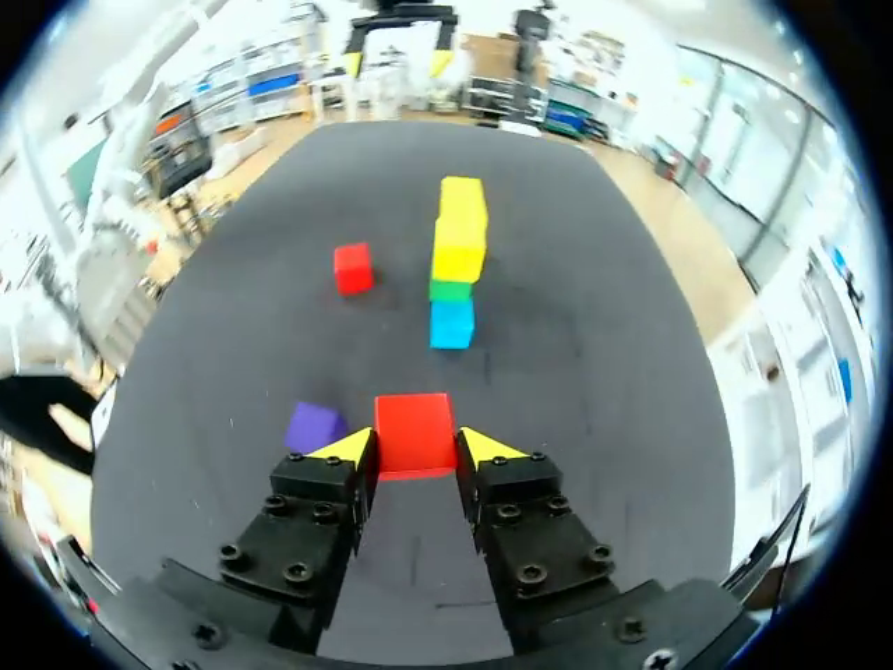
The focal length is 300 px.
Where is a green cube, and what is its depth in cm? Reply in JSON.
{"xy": [444, 292], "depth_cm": 21.7}
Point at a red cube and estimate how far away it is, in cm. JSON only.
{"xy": [355, 278], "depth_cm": 25.5}
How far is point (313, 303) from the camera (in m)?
0.259
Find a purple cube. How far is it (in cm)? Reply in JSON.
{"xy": [317, 426], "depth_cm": 16.6}
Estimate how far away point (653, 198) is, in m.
2.224
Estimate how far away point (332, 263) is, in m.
0.290
